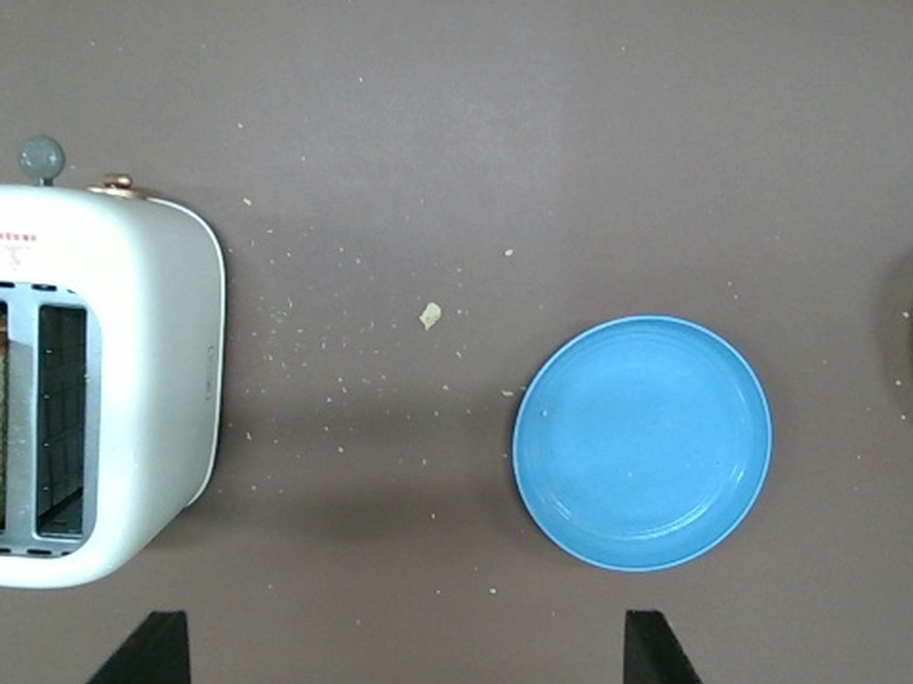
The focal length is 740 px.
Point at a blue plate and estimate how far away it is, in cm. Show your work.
Pixel: (643, 435)
Edges: (513, 443), (770, 443)
Span in the image = 770 - 513 = 257 px
Real span ≈ 19.7 cm
Depth = focal length × real span / span in the image = 740 × 19.7 / 257 = 56.7 cm
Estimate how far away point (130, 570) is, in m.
0.572
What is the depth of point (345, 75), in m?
0.534
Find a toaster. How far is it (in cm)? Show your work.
Pixel: (103, 277)
Edges: (62, 187), (62, 585)
Span in the image = 585 - 187 = 398 px
Real span ≈ 21.7 cm
Depth = focal length × real span / span in the image = 740 × 21.7 / 398 = 40.3 cm
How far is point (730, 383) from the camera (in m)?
0.565
